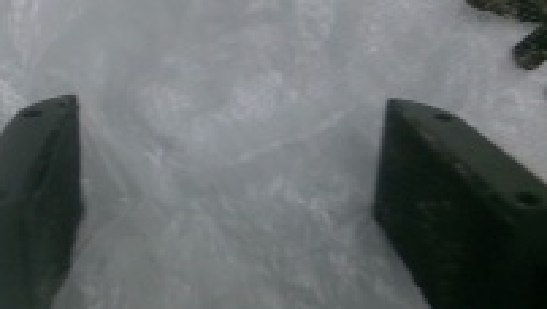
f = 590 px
- the point at (44,229) camera range (centimetres): 7.3
- estimated 3D distance, the point at (166,79) to the point at (361,33) (centimetres): 4.1
- depth reading for the point at (494,131) (centimetres): 12.4
- farther of the point at (104,55) and the point at (418,239): point at (104,55)
- the point at (166,79) z-depth (centimetres): 11.6
- lens-to-point at (261,36) distance (centimetres): 12.1
- the point at (361,33) camera distance (centimetres): 12.5
